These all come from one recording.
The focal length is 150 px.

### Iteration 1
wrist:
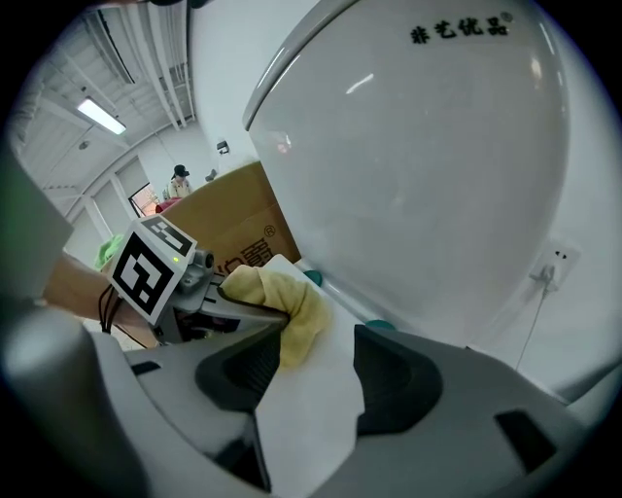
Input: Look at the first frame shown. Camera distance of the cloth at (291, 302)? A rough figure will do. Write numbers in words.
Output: one hundred sixty-six millimetres

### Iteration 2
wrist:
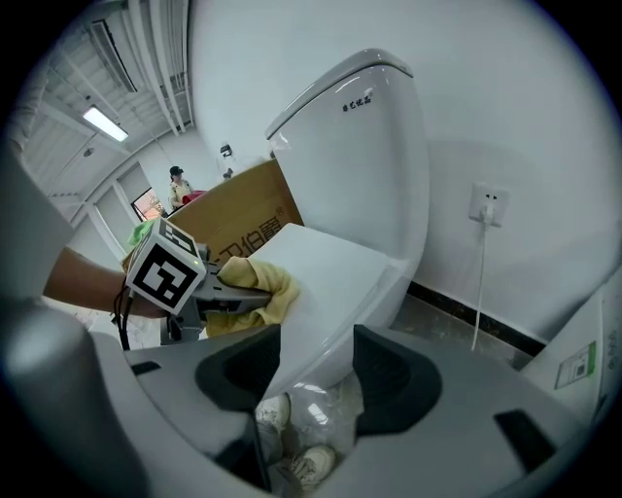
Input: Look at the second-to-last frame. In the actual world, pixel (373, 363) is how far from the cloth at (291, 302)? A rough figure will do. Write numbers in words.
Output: one hundred fifteen millimetres
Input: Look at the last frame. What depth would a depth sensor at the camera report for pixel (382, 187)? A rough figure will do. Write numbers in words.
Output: two hundred five millimetres

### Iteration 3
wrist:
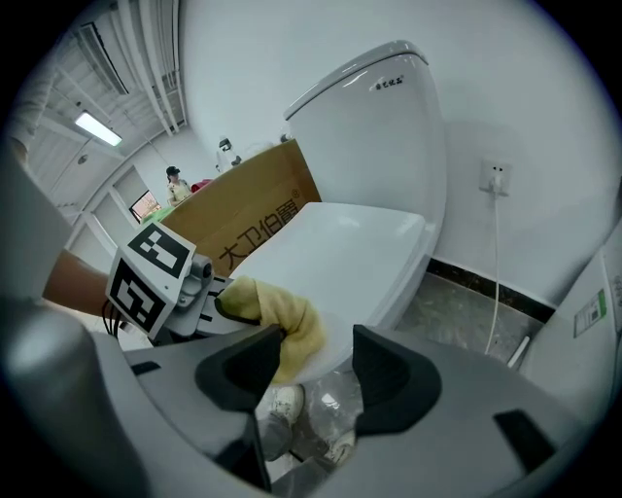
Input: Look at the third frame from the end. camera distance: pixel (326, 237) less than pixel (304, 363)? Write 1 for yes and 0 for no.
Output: 0

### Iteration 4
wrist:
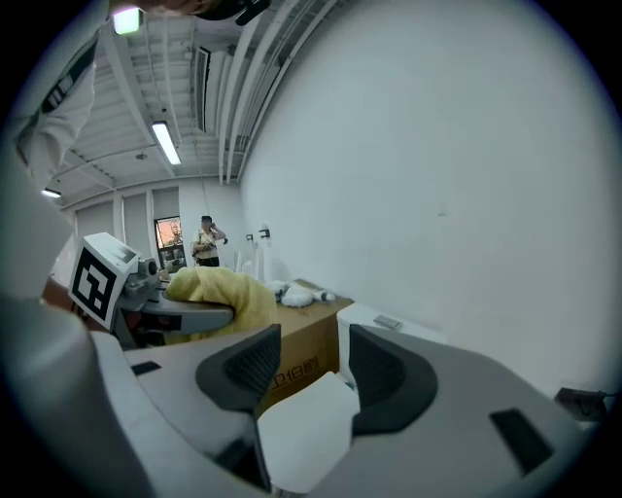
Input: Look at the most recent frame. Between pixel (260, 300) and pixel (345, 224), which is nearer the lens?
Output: pixel (260, 300)
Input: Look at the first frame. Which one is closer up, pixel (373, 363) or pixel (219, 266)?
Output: pixel (373, 363)
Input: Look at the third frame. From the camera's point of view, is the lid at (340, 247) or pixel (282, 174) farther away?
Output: pixel (282, 174)
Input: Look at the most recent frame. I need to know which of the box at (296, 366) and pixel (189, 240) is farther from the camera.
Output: pixel (189, 240)
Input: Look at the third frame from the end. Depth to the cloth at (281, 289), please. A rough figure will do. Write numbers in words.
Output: two hundred thirty-nine millimetres
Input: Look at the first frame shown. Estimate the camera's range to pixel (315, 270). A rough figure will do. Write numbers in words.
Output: three hundred fourteen millimetres
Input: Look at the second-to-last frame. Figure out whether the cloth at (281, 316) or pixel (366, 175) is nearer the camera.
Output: the cloth at (281, 316)
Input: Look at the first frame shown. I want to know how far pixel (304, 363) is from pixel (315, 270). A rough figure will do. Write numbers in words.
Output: one hundred ninety millimetres
